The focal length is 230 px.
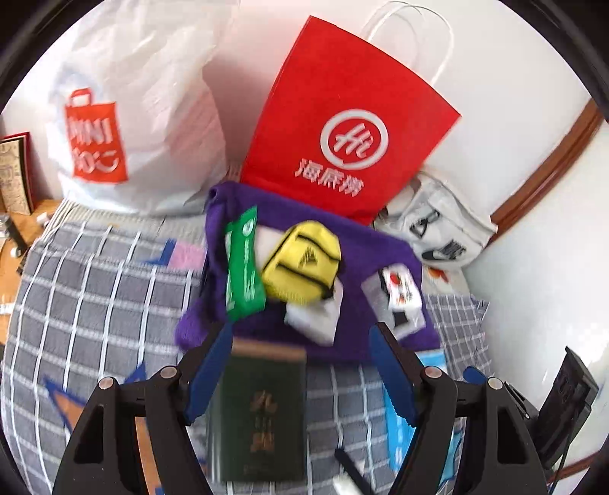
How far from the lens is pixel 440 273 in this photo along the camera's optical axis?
491 millimetres

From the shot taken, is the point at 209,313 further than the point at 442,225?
No

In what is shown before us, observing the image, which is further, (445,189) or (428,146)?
(445,189)

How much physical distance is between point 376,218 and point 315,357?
1.033ft

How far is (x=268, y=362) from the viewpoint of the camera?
174mm

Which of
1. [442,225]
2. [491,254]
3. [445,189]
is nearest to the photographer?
[445,189]

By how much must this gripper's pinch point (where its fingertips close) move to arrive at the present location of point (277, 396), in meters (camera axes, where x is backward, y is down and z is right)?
(-0.030, 0.067, -0.018)

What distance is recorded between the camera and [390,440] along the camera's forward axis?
224 millimetres

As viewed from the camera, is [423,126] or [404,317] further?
[404,317]

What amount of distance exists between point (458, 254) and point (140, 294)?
57.1 centimetres

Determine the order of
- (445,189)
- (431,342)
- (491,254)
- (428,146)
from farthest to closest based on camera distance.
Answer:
1. (491,254)
2. (445,189)
3. (431,342)
4. (428,146)

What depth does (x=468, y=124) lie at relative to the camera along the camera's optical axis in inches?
12.57

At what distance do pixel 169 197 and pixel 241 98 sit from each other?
189 mm

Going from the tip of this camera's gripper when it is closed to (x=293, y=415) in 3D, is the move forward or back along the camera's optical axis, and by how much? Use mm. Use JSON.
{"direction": "forward", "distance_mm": 26}

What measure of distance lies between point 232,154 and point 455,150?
17.68 inches

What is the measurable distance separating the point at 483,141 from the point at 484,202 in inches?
9.02

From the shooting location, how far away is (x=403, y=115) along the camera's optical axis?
0.711ft

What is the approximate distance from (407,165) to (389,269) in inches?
6.21

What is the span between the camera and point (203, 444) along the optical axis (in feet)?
0.513

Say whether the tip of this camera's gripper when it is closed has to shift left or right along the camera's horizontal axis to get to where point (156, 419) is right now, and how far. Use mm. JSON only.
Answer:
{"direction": "left", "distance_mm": 43}

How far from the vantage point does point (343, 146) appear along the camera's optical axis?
0.258 m

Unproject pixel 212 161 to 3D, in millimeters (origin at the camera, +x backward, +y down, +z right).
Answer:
(-244, -122, -105)

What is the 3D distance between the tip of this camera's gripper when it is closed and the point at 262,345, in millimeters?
65

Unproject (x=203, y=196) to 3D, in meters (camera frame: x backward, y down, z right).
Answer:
(-0.263, -0.084, -0.120)

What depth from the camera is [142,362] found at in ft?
0.569

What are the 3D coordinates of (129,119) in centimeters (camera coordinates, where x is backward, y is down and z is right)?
(-11.8, -11.3, -13.2)

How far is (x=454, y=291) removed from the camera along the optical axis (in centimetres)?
48.3
